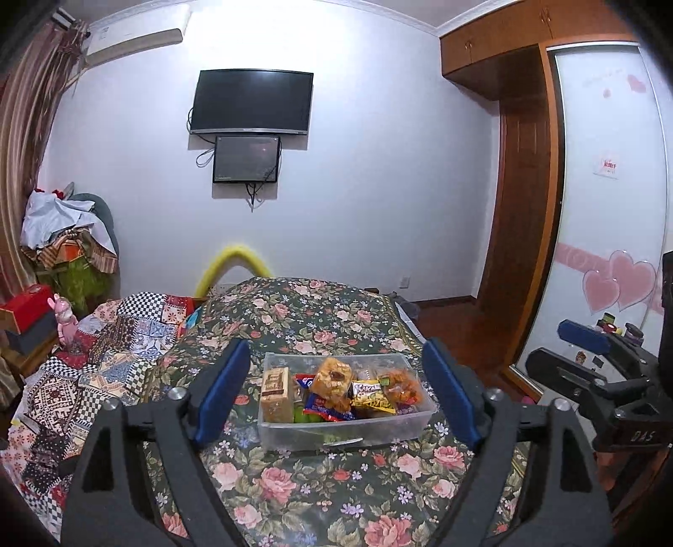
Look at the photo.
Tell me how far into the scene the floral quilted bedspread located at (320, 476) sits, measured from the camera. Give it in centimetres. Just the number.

26.9

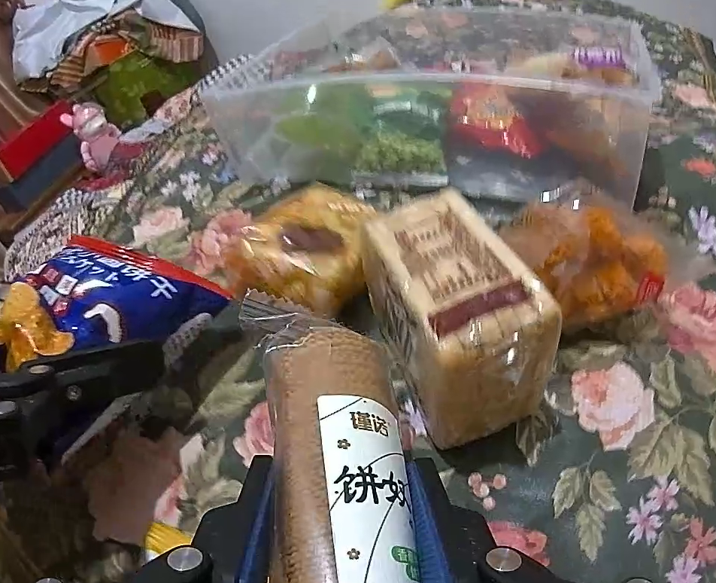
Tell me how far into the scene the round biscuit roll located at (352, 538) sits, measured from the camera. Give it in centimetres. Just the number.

8.1

